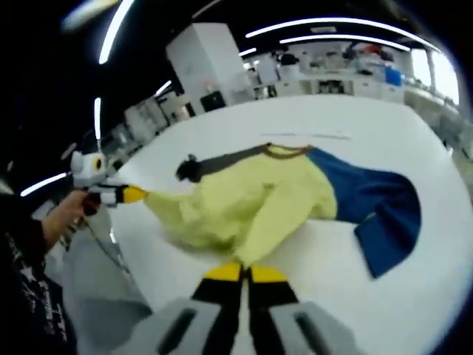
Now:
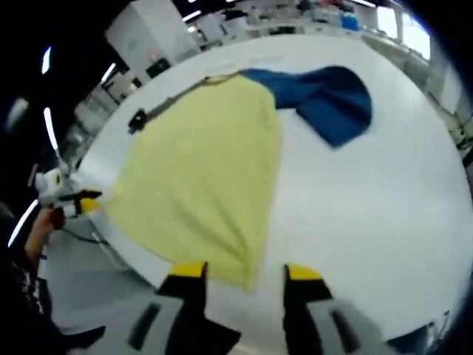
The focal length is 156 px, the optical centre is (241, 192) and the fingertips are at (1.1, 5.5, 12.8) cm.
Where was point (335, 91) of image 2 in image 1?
[393, 210]
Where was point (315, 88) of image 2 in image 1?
[376, 202]
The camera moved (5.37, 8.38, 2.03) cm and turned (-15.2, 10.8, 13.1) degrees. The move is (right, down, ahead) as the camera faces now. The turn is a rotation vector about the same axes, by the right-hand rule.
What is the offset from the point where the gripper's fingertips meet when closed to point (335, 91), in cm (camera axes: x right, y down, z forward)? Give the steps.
Match in image 1: (393, 210)
Lens distortion: too large to triangulate
Estimated depth ≈ 16.9 cm
Right of the camera ≈ 14.4 cm
Down from the camera ≈ -15.5 cm
Offset = (right, down, depth) − fingertips = (14.4, -15.5, 16.9) − (1.1, 5.5, 12.8) = (13.3, -21.0, 4.1) cm
Between the fingers? no
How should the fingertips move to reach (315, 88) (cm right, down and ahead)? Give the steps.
Match in image 1: (376, 202)
Lens distortion: too large to triangulate
Estimated depth ≈ 18.3 cm
Right of the camera ≈ 11.4 cm
Down from the camera ≈ -16.2 cm
Offset = (right, down, depth) − fingertips = (11.4, -16.2, 18.3) − (1.1, 5.5, 12.8) = (10.3, -21.7, 5.5) cm
Between the fingers? no
